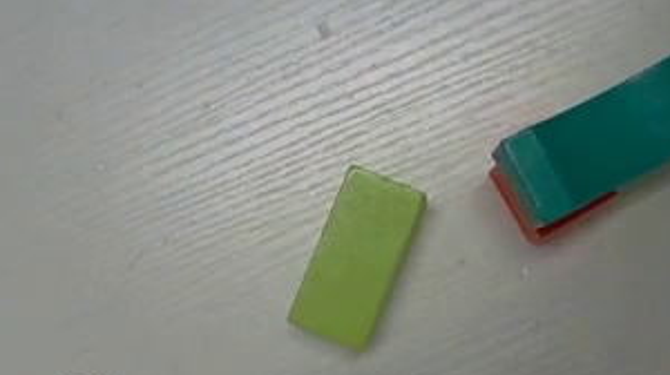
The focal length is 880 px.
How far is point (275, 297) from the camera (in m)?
0.285
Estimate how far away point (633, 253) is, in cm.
27.0
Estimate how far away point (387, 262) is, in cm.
25.7
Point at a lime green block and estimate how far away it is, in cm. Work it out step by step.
Pixel: (358, 257)
Edges: (323, 340), (390, 180)
Size in the image = sqrt((390 - 323)^2 + (340 - 180)^2) = 173 px
Real size: about 5.1 cm
Distance = focal length * real size / size in the image = 880 * 5.1 / 173 = 25.9 cm
